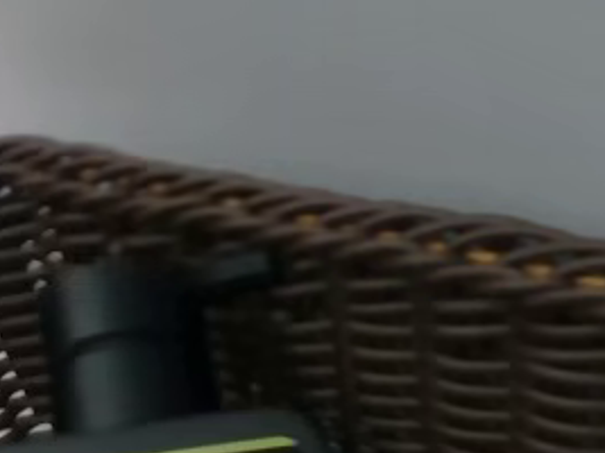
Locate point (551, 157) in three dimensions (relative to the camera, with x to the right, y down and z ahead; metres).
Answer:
(0.053, -0.015, 0.289)

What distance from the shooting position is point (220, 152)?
1.121 ft

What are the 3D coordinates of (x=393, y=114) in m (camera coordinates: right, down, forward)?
(0.020, -0.025, 0.305)

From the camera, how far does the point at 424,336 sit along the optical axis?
0.289 metres

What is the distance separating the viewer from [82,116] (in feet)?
1.184

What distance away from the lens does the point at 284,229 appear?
11.63 inches

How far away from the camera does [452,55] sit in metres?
0.287

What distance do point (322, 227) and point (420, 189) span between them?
0.103 feet

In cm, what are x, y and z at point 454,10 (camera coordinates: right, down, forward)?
(3.1, -4.4, 28.0)

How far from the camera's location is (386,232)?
0.945 ft

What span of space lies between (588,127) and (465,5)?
0.117 feet

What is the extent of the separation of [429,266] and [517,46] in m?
0.048

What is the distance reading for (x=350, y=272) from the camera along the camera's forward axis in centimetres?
29.2

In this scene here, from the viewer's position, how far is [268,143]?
332 mm

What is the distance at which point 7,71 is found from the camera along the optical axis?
36.6 centimetres
